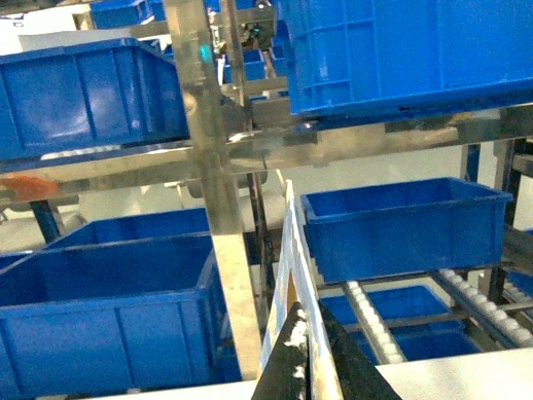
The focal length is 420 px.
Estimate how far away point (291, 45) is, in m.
0.468
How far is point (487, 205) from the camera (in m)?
0.953
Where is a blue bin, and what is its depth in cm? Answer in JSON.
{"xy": [38, 102], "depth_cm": 71.0}
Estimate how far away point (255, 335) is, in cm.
55.9
